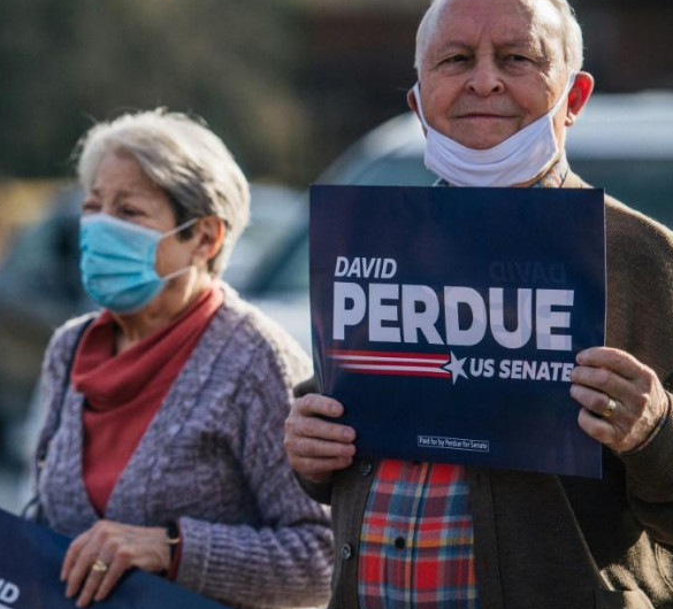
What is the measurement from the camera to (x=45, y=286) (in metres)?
22.1

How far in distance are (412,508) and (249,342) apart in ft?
4.94

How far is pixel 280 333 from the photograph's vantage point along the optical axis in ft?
22.5

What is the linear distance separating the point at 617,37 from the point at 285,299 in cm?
4028

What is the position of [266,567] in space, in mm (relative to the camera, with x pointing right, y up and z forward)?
(-145, -543, 6426)

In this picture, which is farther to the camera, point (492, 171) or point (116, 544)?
point (116, 544)

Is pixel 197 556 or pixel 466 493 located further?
pixel 197 556

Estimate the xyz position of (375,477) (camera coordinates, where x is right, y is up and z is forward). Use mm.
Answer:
(68, -300, 5384)

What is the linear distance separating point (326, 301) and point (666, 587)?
0.76 meters

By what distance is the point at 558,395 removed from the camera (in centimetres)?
486

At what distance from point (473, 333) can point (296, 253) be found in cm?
850

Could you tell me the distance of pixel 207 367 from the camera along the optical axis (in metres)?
6.65

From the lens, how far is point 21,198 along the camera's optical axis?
75.5 metres

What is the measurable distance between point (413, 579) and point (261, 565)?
1.24 metres

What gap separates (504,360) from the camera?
4977 mm

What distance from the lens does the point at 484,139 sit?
520 centimetres

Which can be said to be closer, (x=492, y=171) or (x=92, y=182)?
(x=492, y=171)

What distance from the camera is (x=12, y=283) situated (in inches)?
927

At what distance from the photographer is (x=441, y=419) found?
5132 millimetres

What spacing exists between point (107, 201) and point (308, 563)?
98cm

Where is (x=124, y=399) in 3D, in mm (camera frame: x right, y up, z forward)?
(-458, -206, 6734)
